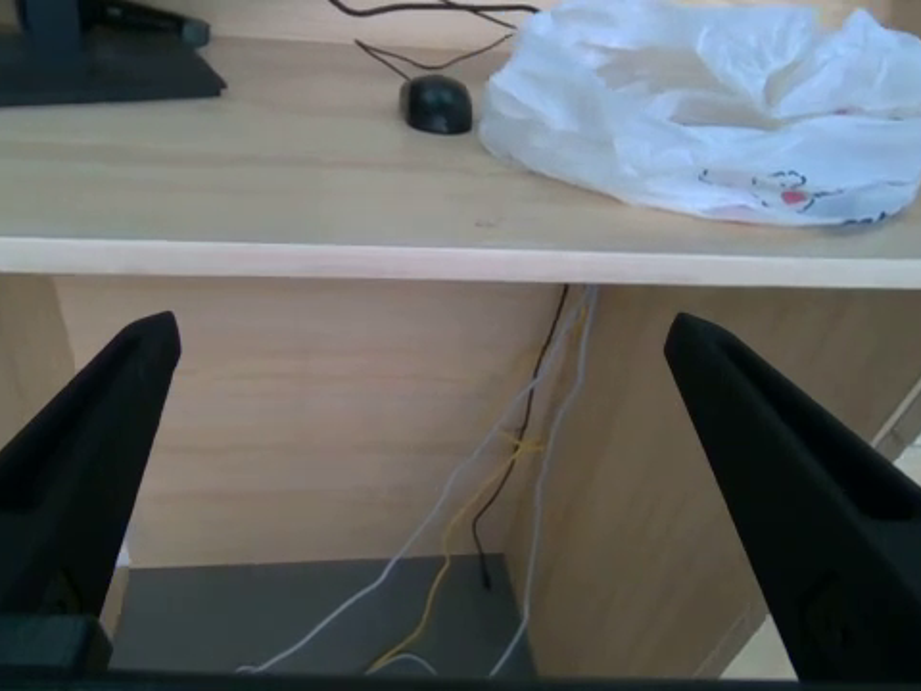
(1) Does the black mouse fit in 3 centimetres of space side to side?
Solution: no
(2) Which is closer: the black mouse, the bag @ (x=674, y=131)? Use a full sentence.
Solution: Weighing the black mouse against the bag @ (x=674, y=131) for camera distance, the nearer is the bag.
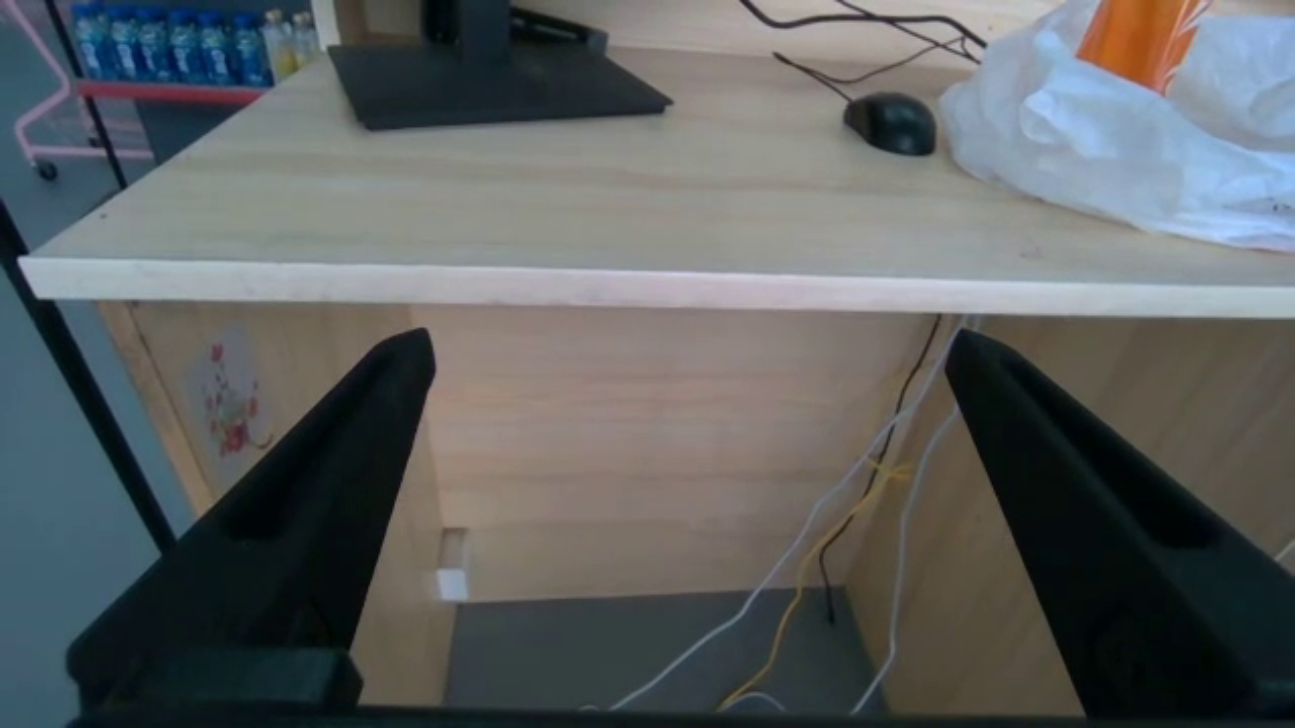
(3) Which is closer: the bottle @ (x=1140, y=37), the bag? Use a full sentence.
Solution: Weighing the bottle @ (x=1140, y=37) against the bag for camera distance, the nearer is the bag.
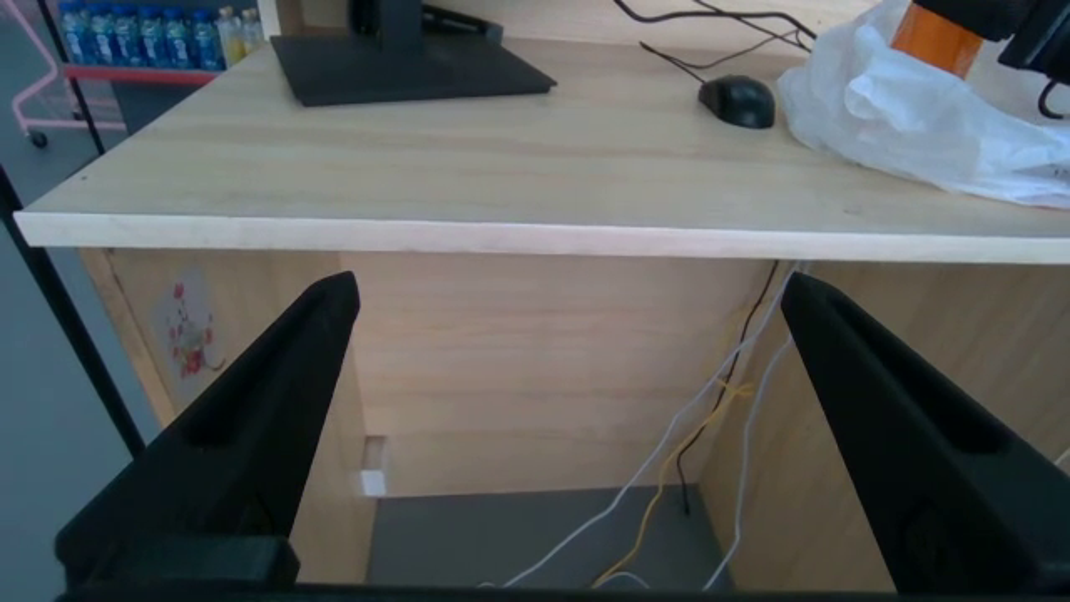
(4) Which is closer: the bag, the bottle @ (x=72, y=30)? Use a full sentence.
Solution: Weighing the bag against the bottle @ (x=72, y=30) for camera distance, the nearer is the bag.
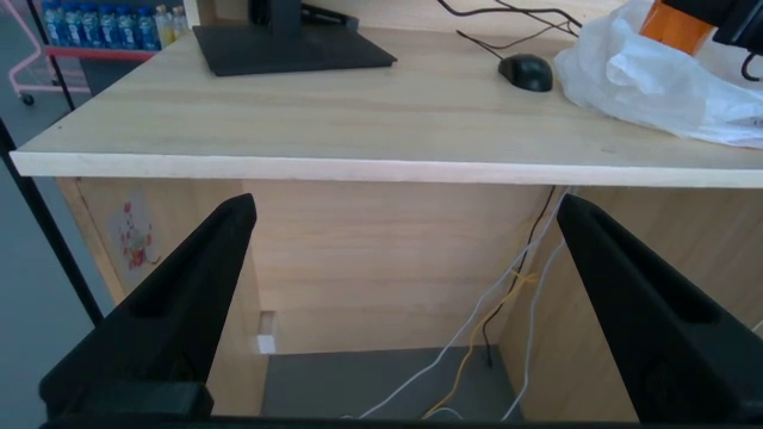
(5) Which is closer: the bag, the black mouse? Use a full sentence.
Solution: Weighing the bag against the black mouse for camera distance, the nearer is the bag.
